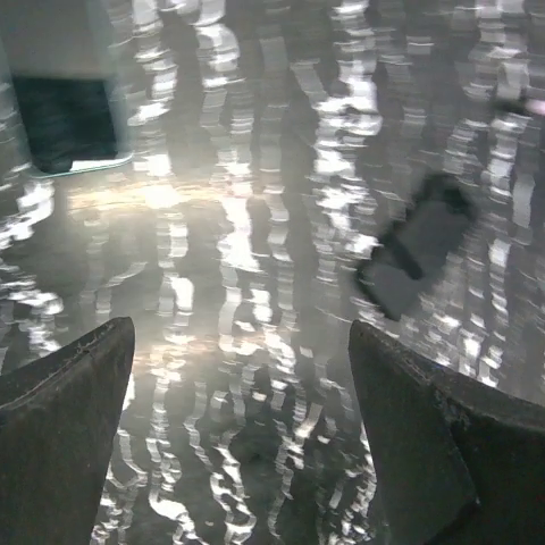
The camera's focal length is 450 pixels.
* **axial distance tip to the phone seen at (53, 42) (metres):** 0.224
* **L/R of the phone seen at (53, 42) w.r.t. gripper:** left
